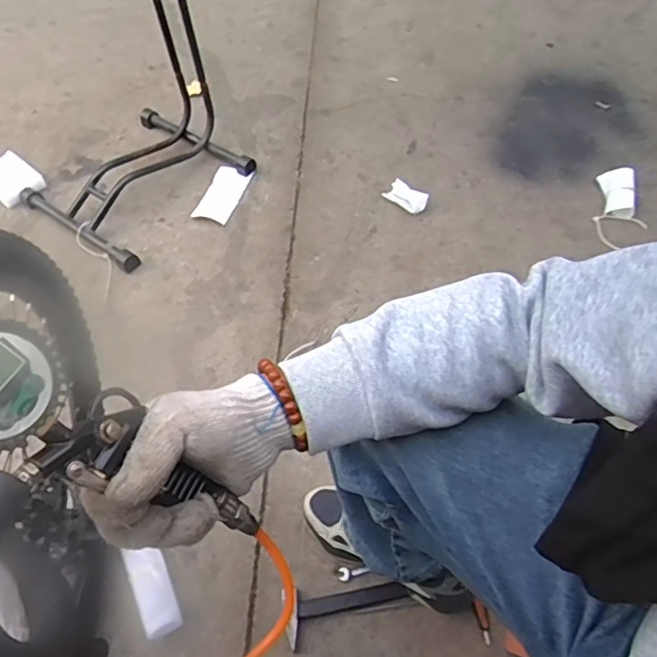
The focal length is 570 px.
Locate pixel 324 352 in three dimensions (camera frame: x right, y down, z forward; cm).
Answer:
(-0.3, 1.9, 44.6)

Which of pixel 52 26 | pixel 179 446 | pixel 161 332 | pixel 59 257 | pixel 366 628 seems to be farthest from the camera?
pixel 52 26

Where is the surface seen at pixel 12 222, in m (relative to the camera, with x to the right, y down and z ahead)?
(-0.783, -0.262, 1.418)

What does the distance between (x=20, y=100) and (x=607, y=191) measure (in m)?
1.658

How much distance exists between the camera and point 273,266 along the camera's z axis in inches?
51.50

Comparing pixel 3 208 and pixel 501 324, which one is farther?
pixel 3 208

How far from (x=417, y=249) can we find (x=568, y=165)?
0.492m

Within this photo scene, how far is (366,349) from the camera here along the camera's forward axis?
42.9cm

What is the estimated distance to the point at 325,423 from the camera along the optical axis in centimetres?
43.2

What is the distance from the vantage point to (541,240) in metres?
1.318

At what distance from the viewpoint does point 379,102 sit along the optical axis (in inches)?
63.96

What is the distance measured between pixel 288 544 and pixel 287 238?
693 millimetres

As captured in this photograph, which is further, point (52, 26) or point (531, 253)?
point (52, 26)

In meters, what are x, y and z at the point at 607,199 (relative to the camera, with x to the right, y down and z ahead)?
(0.659, -0.304, 1.351)

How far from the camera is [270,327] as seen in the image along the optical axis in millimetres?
1202

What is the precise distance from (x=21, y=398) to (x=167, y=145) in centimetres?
133.8

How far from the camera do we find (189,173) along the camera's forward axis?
149.6cm

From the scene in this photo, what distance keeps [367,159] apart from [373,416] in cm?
119.4

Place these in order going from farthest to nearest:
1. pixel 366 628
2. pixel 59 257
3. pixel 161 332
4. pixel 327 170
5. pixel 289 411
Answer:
pixel 327 170
pixel 59 257
pixel 161 332
pixel 366 628
pixel 289 411

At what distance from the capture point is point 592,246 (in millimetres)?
1315

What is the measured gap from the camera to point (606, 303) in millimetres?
386

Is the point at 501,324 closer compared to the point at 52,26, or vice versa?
the point at 501,324

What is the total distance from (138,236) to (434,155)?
30.80 inches
